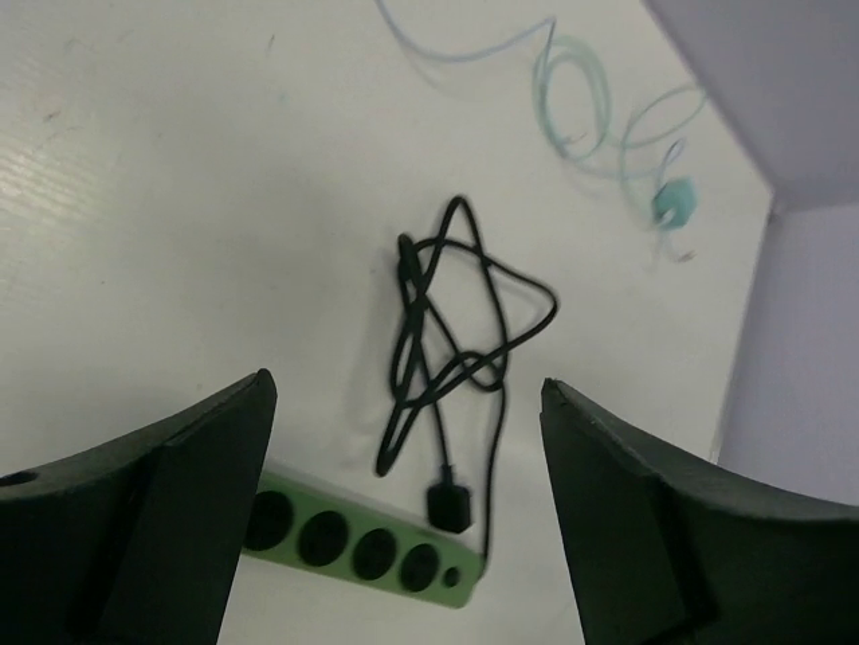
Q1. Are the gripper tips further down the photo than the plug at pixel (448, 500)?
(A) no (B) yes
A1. (A) no

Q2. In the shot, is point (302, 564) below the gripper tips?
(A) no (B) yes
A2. (B) yes

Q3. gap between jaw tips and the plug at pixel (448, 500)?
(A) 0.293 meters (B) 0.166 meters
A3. (A) 0.293 meters

